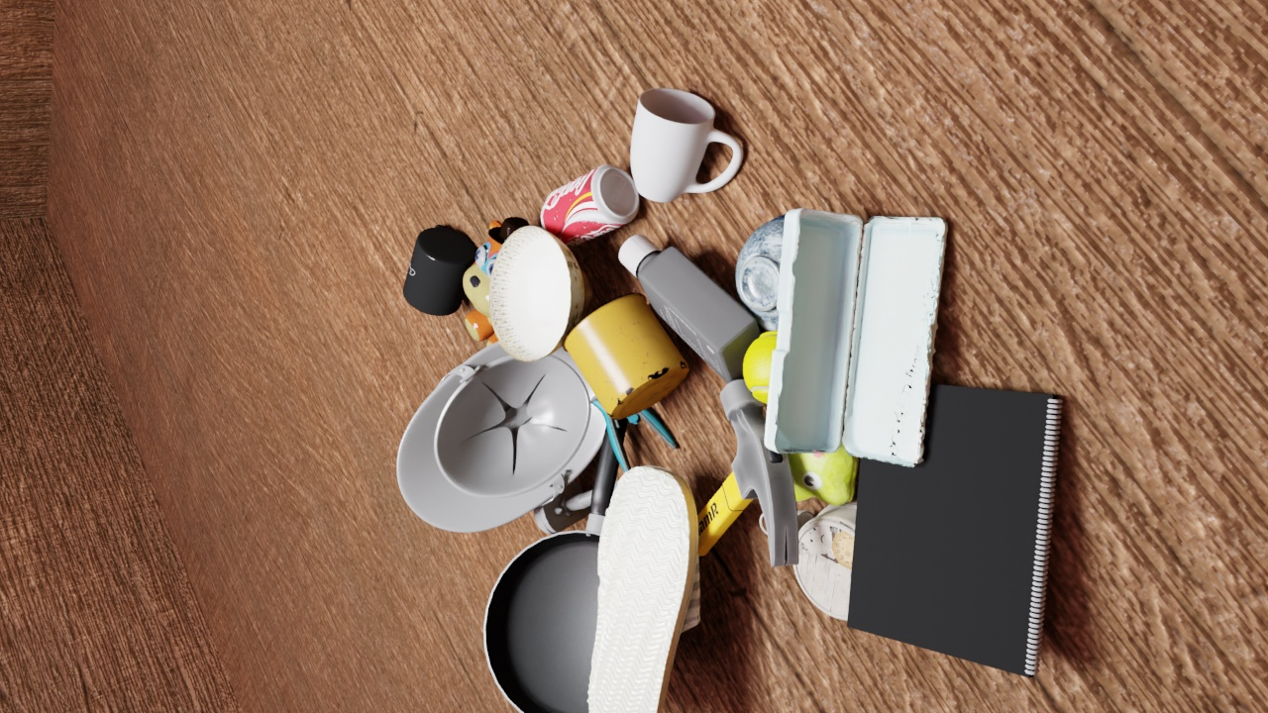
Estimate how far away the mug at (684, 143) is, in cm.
85.2
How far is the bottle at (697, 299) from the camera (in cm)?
86.6
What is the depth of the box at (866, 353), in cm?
72.2
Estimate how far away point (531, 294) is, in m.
0.950
